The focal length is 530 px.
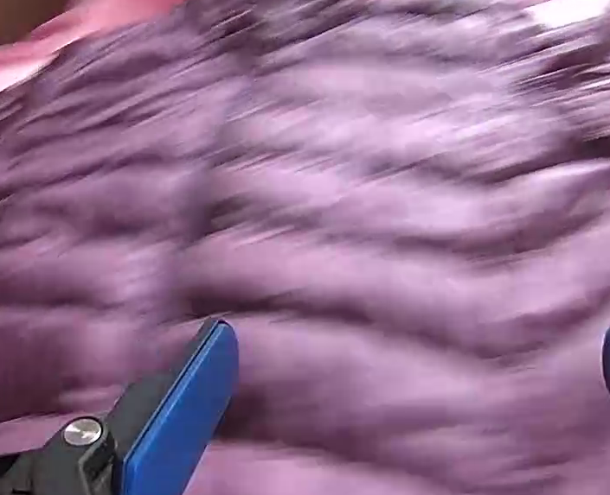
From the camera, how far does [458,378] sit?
0.562ft

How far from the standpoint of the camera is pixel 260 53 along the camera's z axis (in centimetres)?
36.7

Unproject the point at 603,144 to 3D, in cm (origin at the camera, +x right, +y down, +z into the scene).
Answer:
(15.1, -5.1, 23.3)

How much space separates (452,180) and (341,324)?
9.5cm

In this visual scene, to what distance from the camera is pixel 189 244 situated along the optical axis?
0.798ft

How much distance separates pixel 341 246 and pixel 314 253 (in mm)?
12

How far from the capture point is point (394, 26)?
355mm

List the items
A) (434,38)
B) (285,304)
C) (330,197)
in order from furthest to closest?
(434,38) → (330,197) → (285,304)

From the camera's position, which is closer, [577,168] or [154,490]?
[154,490]

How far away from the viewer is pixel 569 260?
0.201 metres

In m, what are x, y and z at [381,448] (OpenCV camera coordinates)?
(0.021, 0.064, 0.156)

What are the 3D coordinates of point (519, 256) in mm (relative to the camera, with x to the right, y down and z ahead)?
(90, 5, 209)

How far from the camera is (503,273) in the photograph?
205 mm

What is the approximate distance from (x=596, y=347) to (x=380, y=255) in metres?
0.096

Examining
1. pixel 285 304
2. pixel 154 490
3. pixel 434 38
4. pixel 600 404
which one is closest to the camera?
pixel 154 490

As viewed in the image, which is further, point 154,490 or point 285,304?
point 285,304

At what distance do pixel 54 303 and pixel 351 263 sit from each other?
0.142m

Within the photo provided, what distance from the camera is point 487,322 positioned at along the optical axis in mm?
188

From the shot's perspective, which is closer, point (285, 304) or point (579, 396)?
point (579, 396)

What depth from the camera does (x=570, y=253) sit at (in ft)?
0.666

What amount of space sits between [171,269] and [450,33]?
0.245 meters

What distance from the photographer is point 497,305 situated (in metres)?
0.193

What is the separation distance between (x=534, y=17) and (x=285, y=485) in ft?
1.133
